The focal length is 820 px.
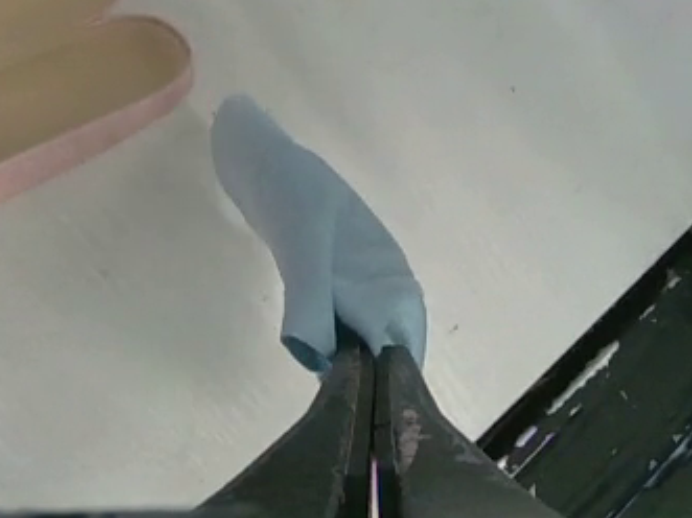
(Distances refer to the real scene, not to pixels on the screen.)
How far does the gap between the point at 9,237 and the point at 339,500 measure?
9.36 inches

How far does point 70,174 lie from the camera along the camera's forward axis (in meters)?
0.291

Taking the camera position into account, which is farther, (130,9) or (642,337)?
(642,337)

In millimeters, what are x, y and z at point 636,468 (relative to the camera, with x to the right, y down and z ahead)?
(133, 96, 366)

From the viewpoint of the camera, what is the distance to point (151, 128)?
30.0 cm

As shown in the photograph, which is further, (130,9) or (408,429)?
(130,9)

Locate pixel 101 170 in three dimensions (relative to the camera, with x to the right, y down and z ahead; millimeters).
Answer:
(-87, -32, 295)

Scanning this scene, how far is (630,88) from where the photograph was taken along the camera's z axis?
36.7 centimetres

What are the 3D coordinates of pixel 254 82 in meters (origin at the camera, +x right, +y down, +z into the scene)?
(-0.035, -0.067, 0.311)

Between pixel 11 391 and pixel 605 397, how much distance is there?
24.5cm

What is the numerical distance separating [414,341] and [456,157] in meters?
0.205

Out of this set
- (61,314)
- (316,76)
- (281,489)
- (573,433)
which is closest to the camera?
(281,489)

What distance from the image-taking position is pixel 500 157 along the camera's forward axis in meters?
0.346

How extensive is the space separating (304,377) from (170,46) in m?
0.132

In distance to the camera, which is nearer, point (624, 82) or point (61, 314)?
point (61, 314)

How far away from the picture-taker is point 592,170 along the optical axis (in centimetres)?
36.1

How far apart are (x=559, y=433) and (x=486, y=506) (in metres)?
0.295

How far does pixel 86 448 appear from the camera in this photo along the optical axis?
29.5 cm

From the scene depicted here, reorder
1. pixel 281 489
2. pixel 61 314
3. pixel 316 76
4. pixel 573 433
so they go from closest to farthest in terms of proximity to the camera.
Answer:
pixel 281 489
pixel 61 314
pixel 316 76
pixel 573 433

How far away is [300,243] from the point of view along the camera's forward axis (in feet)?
0.507

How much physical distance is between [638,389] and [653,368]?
0.012 meters

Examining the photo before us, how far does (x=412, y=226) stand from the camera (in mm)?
333

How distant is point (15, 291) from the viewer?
0.940ft
